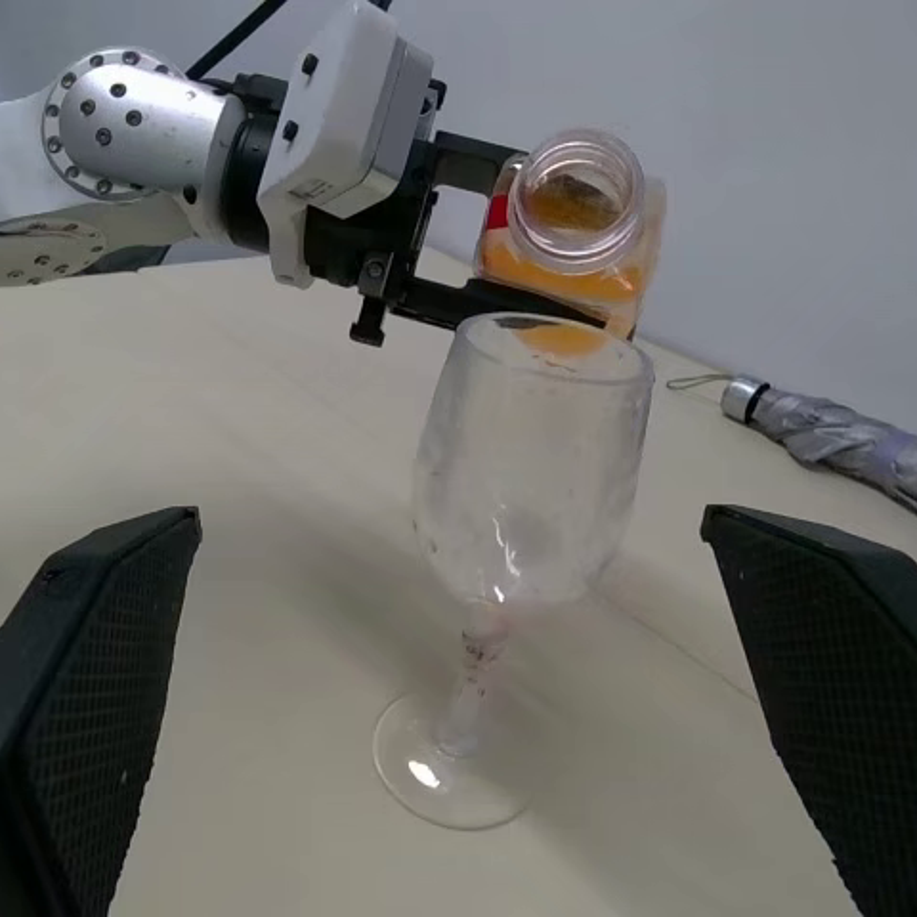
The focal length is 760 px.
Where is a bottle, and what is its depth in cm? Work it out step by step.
Pixel: (574, 218)
Edge pixels: (492, 194), (657, 249)
Size in the image = sqrt((657 - 492)**2 + (249 - 194)**2) = 174 px
Physical size ~ 5.4 cm
Depth = focal length * physical size / size in the image = 760 * 5.4 / 174 = 23.6 cm
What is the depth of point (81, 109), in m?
0.247
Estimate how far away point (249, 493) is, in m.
0.438
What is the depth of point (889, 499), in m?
0.534
